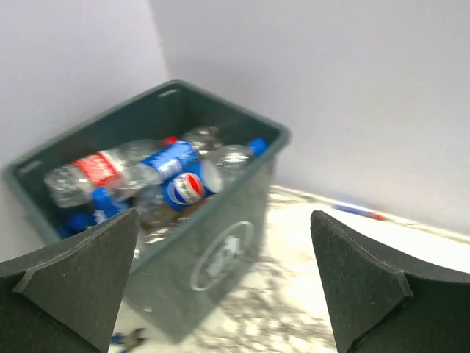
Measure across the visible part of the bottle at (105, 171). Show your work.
Actual span ≈ 17.2 cm
Endpoints: (51, 194), (157, 150)
Span in the image = √((157 − 51)² + (194 − 150)²) = 115 px
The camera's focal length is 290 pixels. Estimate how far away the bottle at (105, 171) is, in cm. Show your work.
Distance = focal length × actual span ÷ span in the image = 290 × 17.2 ÷ 115 = 43.4 cm
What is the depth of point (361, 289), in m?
0.09
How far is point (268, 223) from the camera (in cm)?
71.5
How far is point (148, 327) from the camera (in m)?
0.55
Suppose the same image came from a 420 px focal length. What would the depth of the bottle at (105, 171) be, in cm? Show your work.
Distance = focal length × actual span ÷ span in the image = 420 × 17.2 ÷ 115 = 62.8 cm
